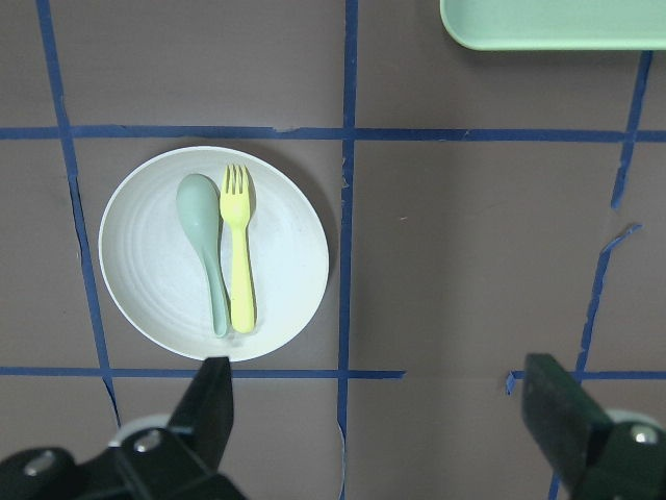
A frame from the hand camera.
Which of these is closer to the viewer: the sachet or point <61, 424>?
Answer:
no sachet in view
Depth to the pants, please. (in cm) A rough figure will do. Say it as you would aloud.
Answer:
not in this picture
